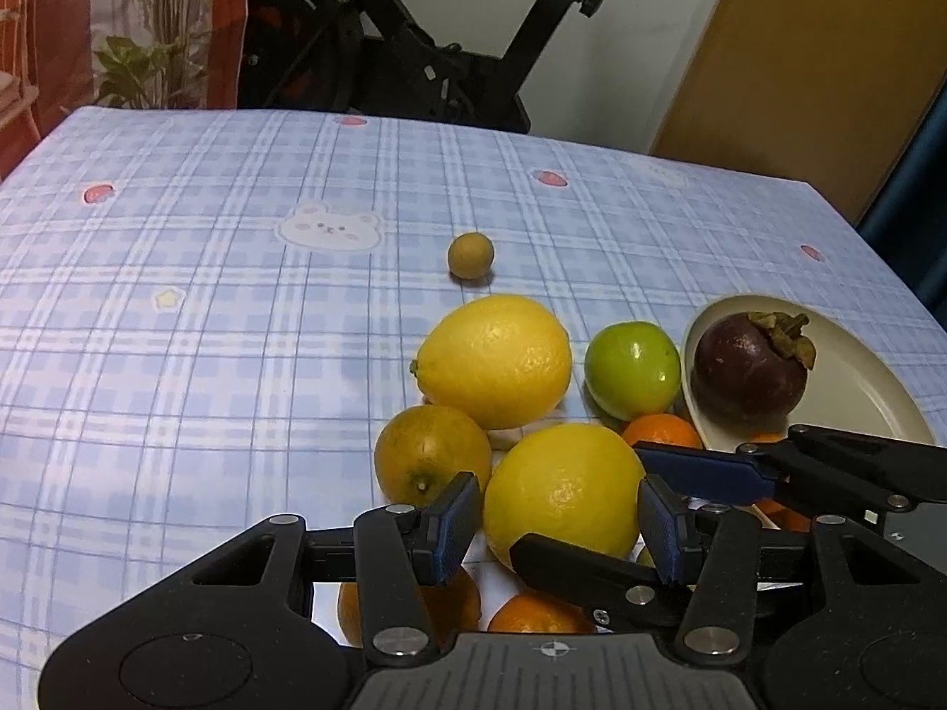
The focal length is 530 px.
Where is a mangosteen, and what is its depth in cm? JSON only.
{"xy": [750, 367], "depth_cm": 23.0}
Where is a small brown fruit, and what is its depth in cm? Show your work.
Location: (471, 255)
Edge pixels: (466, 283), (474, 232)
Span in the image = √((474 - 466)² + (283 - 232)²) = 52 px
Real span ≈ 2.8 cm
Distance = focal length · real span / span in the image = 530 · 2.8 / 52 = 28.5 cm
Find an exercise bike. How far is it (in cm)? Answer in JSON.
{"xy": [425, 45], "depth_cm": 74.9}
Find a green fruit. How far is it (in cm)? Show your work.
Location: (634, 370)
Edge pixels: (584, 382), (680, 357)
Span in the image = √((680 - 584)² + (382 - 357)²) = 99 px
Real span ≈ 4.5 cm
Distance = focal length · real span / span in the image = 530 · 4.5 / 99 = 24.1 cm
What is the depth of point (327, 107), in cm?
100.9
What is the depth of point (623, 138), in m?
1.258
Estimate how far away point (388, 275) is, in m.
0.272
